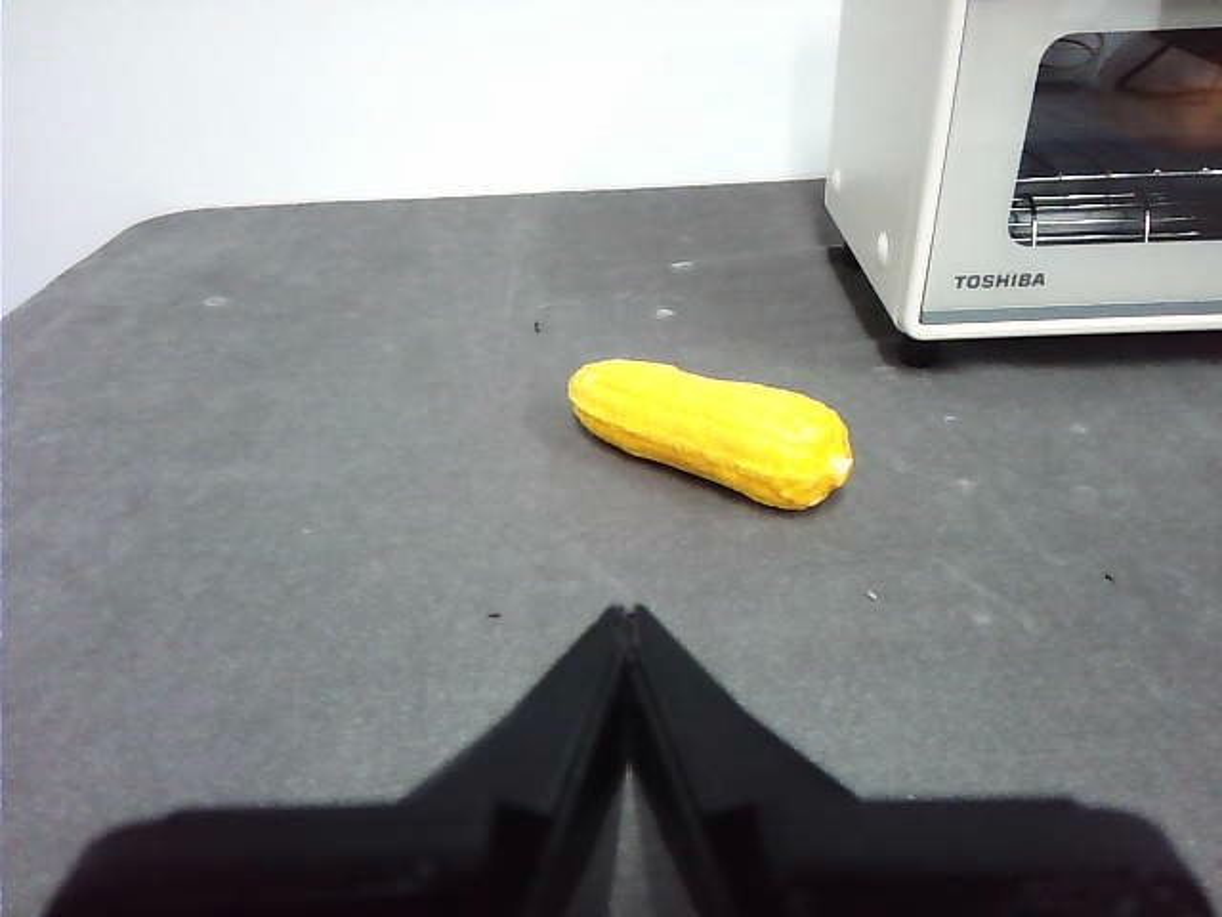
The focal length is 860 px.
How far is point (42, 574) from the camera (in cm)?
33.9
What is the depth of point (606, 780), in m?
0.103
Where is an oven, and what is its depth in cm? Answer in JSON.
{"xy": [1032, 165], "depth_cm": 37.5}
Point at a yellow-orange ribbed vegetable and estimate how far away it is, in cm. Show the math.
Position in the image: (711, 434)
Edge pixels: (694, 473), (725, 381)
Apparent span = √((725 − 694)² + (473 − 381)²) = 97 px
Actual span ≈ 4.0 cm
Depth = focal length × actual span ÷ apparent span = 860 × 4.0 ÷ 97 = 35.5 cm
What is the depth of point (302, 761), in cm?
26.0
